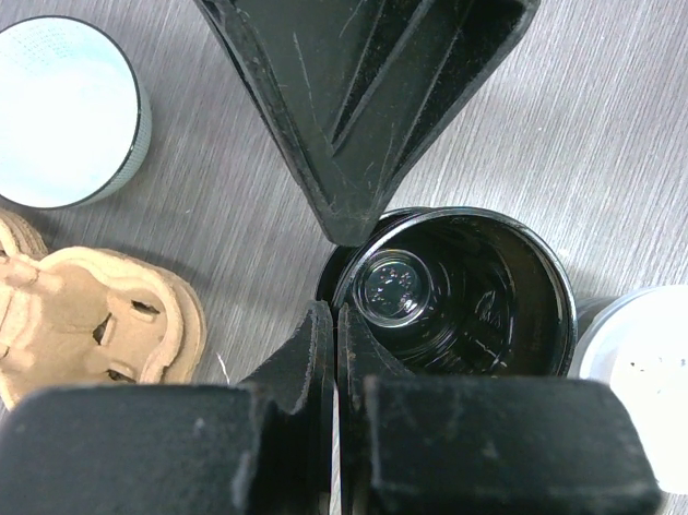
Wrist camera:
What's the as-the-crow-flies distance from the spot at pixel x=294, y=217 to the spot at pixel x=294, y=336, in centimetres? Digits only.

18.9

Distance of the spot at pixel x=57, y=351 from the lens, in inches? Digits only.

10.0

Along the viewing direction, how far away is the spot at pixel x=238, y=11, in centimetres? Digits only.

8.0

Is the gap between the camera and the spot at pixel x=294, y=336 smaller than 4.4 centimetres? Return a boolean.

False

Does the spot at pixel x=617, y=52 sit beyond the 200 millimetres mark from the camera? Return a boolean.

True

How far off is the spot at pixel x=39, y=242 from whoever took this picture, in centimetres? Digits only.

25.9

